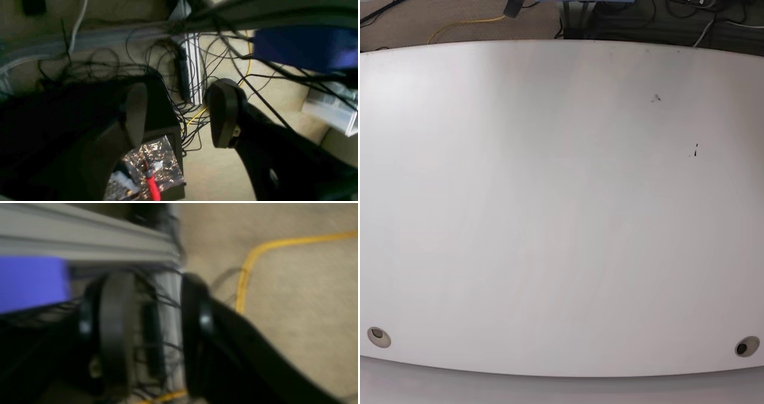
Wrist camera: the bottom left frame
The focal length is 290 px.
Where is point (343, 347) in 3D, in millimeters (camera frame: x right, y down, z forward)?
(382, 105, 716)

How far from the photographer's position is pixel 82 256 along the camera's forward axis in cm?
30.7

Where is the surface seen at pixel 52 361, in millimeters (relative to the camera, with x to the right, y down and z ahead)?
(-32, 15, 71)

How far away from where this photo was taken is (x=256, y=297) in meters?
0.748

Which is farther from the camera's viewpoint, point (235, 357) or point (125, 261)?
point (125, 261)

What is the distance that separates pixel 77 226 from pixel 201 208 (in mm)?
498

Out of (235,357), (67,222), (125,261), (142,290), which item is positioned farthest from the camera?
(142,290)

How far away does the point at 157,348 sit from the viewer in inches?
26.49

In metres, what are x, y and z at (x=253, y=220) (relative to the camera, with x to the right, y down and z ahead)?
(0.176, -0.198, 0.729)

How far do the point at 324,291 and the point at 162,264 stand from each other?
38.5cm

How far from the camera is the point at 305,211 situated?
27.68 inches

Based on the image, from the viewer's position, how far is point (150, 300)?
66.8 cm

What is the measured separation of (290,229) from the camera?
714 mm

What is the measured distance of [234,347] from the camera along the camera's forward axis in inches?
3.14

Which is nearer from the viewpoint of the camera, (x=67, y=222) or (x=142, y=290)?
(x=67, y=222)

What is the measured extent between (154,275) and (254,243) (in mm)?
258

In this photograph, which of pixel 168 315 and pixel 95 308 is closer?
pixel 95 308

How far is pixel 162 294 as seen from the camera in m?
0.690

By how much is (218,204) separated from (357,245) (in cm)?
32.4

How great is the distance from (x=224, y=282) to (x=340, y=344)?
306mm

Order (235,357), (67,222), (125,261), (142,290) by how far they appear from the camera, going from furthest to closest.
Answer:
(142,290), (125,261), (67,222), (235,357)

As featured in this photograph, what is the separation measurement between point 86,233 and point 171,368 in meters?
0.433

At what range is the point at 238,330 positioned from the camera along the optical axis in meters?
0.086
